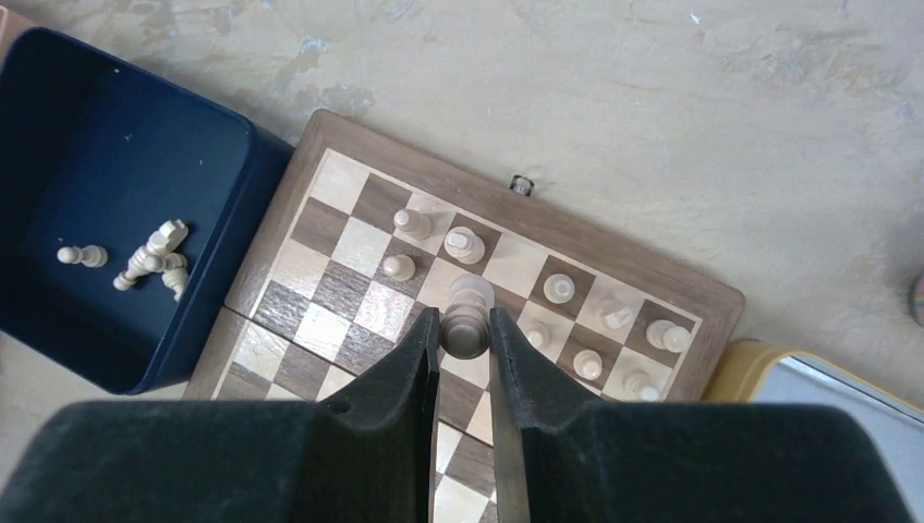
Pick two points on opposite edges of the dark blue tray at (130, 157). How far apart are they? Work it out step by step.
Actual size ~ 20.3 cm
Edges: (37, 349), (161, 79)
Size in pixels = sqrt((161 - 37)**2 + (349 - 79)**2) = 297 px
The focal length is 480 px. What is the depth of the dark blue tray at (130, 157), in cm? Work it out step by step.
Depth = focal length * actual size / size in pixels = 480 * 20.3 / 297 = 32.8 cm
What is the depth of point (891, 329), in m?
0.279
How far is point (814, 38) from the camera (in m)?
0.292
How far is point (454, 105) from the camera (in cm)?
31.9
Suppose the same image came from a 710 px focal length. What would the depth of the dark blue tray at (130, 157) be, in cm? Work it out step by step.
Depth = focal length * actual size / size in pixels = 710 * 20.3 / 297 = 48.5 cm
